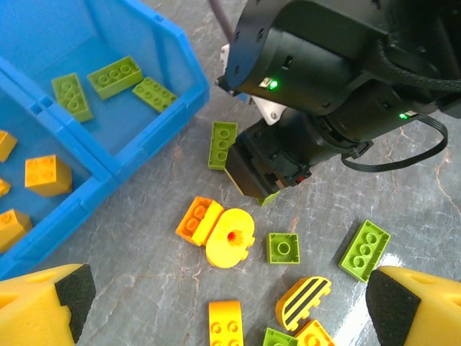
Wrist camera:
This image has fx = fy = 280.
### Tell me how wide the green brick at (x=364, y=252) is. Measure in centimetres.
3.6cm

### Tell me how far into the scene the small green square at (x=282, y=245) sits, measured from the camera. Measure in centimetres.
31.1cm

### The small green square at (x=282, y=245) is how far from the green brick at (x=364, y=252) in centimetres?
9.5cm

### Distance of the green brick at (x=364, y=252) from the lens in centimetres?
31.9cm

